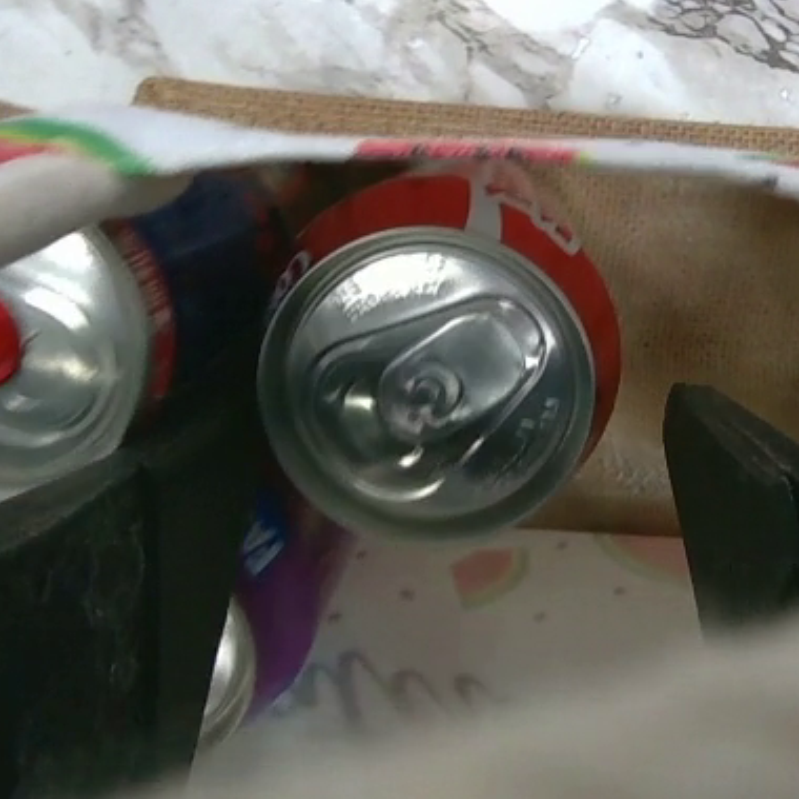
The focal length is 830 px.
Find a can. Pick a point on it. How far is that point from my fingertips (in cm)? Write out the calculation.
Where the fingertips would meet: at (462, 400), depth ≈ 14.9 cm
Can: at (442, 356), depth ≈ 13.2 cm
Ahead = object depth - fingertip depth = 13.2 - 14.9 = -1.7 cm
Right of the fingertips ≈ -0.2 cm
Down from the fingertips ≈ -0.9 cm
Straight-line distance = √(ahead² + right² + down²) = √((-1.7)² + (-0.2)² + (-0.9)²) = 1.9 cm
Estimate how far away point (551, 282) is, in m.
0.132
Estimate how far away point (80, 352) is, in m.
0.112
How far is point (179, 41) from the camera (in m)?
0.232
